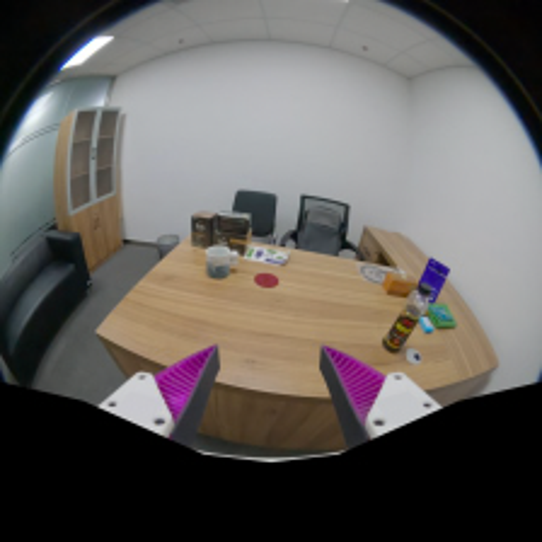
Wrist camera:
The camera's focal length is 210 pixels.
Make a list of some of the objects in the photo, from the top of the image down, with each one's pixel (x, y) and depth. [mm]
1. black office chair: [262, 206]; 1808 mm
2. brown box: [228, 221]; 851 mm
3. black office chair: [323, 223]; 1566 mm
4. brown box: [202, 223]; 878 mm
5. trash bin: [165, 243]; 2217 mm
6. brown box: [238, 243]; 892 mm
7. gray mug: [218, 260]; 707 mm
8. blue box: [434, 274]; 731 mm
9. red round coaster: [262, 279]; 784 mm
10. brown box: [398, 286]; 778 mm
11. clear plastic bottle: [417, 301]; 448 mm
12. green packet: [439, 313]; 668 mm

